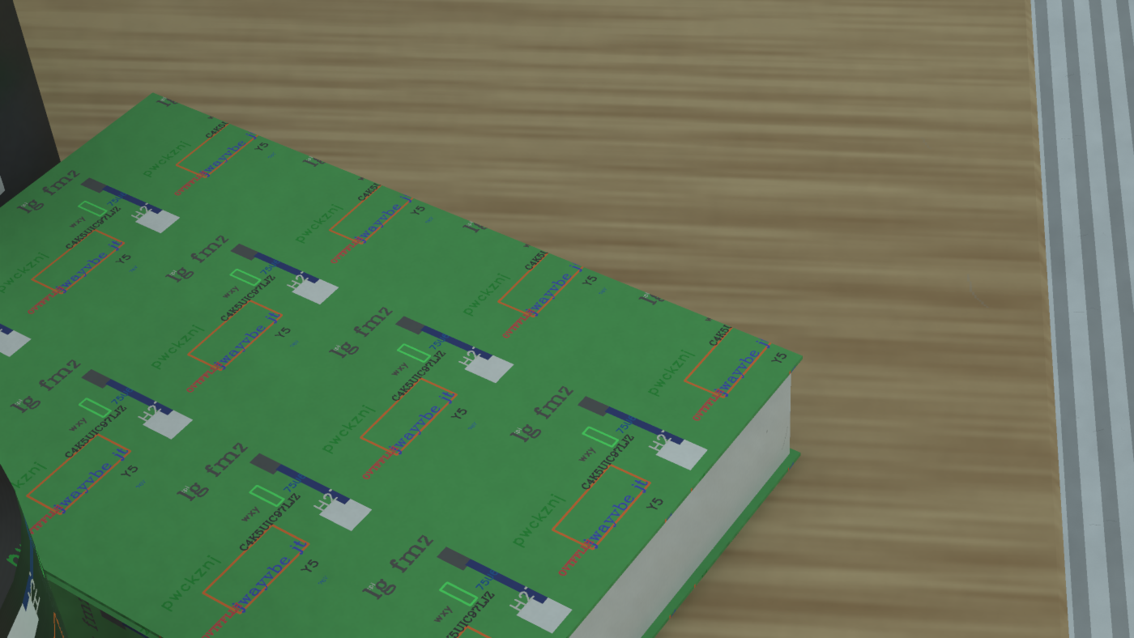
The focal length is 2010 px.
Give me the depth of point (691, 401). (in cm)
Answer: Measured from the camera, point (691, 401) is 43.2 cm away.
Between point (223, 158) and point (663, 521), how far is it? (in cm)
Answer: Taking depth into account, point (663, 521) and point (223, 158) are 16.6 cm apart.
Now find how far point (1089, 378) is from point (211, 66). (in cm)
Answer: The actual distance between point (211, 66) and point (1089, 378) is close to 99.6 cm.
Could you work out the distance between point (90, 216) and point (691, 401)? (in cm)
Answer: The estimated distance from point (691, 401) to point (90, 216) is 16.1 cm.
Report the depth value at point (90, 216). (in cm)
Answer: Looking through the camera, point (90, 216) is about 49.2 cm away.
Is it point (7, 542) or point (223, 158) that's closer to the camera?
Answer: Of point (7, 542) and point (223, 158), the shallower in depth is point (7, 542).
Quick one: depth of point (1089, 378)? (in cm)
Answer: From where the picture was taken, point (1089, 378) is about 145.5 cm away.
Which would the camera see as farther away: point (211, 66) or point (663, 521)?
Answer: Of point (211, 66) and point (663, 521), the one sitting further away is point (211, 66).
